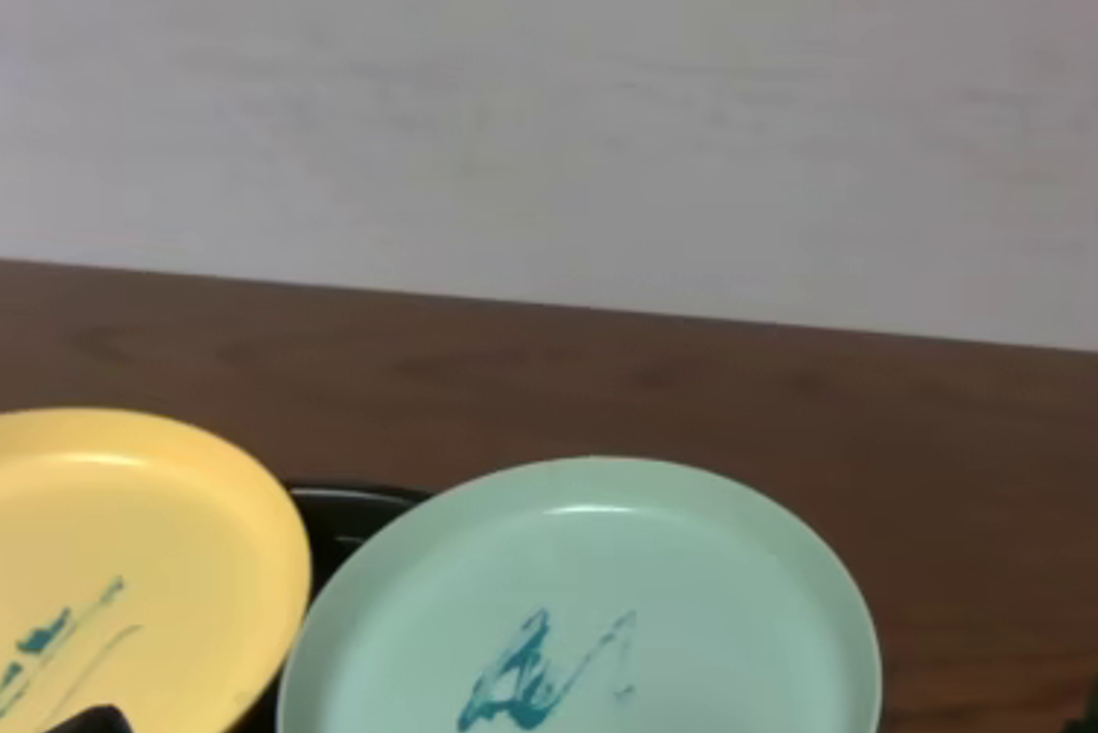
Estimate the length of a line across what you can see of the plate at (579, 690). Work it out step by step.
Real span ≈ 19.0 cm
Opposite edges: (281, 703), (880, 703)
Apparent span = 880 − 281 = 599 px
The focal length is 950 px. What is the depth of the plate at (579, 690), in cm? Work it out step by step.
Depth = focal length × real span / apparent span = 950 × 19.0 / 599 = 30.1 cm
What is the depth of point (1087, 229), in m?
0.503
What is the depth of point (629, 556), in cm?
36.5
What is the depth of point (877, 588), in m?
0.406
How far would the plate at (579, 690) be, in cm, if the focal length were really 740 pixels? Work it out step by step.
Depth = focal length × real span / apparent span = 740 × 19.0 / 599 = 23.5 cm
